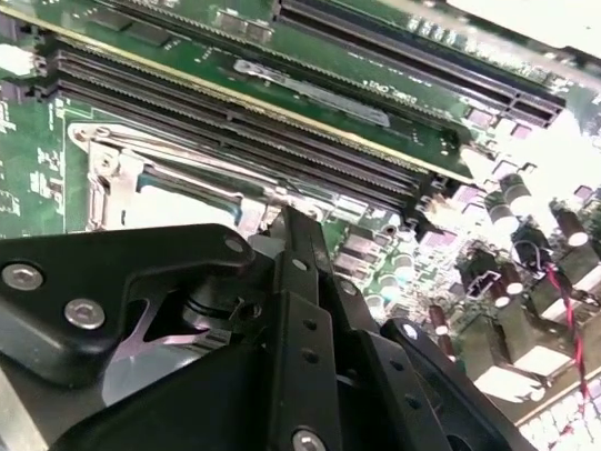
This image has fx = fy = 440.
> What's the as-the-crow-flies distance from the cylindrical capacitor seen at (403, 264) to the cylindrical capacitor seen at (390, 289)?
0.5 in
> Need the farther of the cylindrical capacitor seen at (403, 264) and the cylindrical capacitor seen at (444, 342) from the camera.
the cylindrical capacitor seen at (444, 342)
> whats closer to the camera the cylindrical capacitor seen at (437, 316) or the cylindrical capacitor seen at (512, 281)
the cylindrical capacitor seen at (512, 281)
